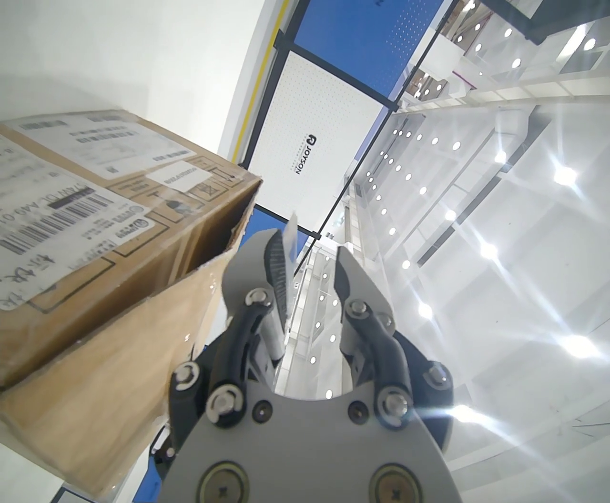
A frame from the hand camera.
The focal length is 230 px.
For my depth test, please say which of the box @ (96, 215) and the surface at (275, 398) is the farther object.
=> The box @ (96, 215)
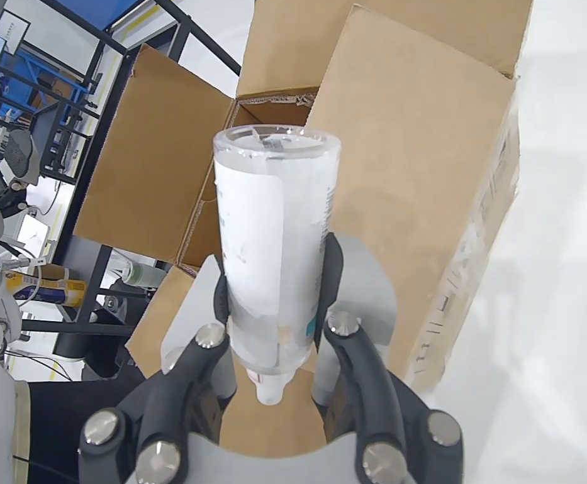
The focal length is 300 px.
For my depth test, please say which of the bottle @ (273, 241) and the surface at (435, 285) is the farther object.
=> The surface at (435, 285)
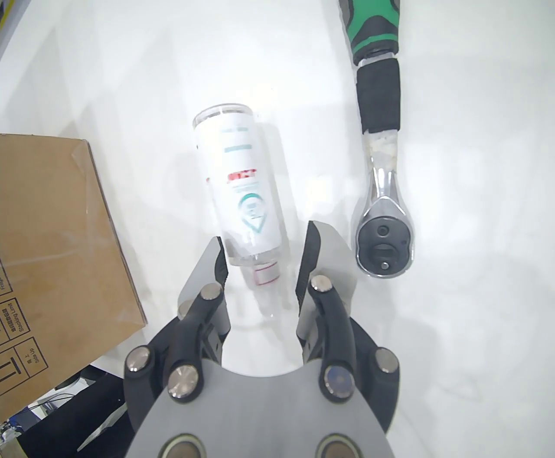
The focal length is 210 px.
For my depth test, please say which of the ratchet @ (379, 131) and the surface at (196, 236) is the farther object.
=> The surface at (196, 236)
